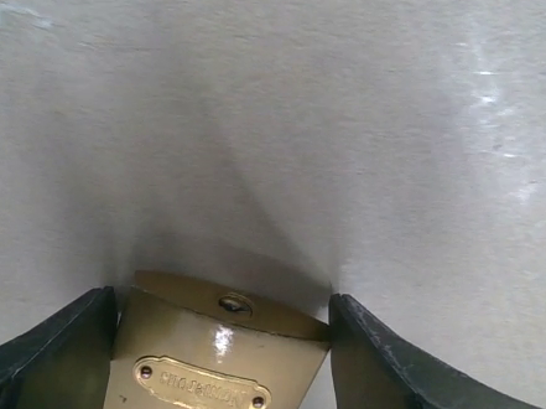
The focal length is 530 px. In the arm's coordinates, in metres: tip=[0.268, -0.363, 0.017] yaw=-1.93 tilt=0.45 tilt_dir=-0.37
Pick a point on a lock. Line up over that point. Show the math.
Lock: at (218, 353)
Spot straight below the gripper: (222, 306)
Error right in the image ≈ 0.000 m
Error up in the image ≈ 0.000 m
Image right, in the arm's axes = (cos(yaw), sin(yaw)) = (cos(-1.93), sin(-1.93)) = (-0.352, -0.936)
Image up, in the arm's axes = (-sin(yaw), cos(yaw)) = (0.936, -0.352)
Move = error right × image right + error up × image up = 0.000 × (-0.352, -0.936) + 0.000 × (0.936, -0.352) = (0.000, 0.000) m
Target = tip + move = (0.268, -0.363) + (0.000, 0.000) = (0.268, -0.363) m
Distance to move = √(0.000² + 0.000²) = 0.000 m
Lined up before the move (within 0.02 m)? 0.000 < 0.02, so yes
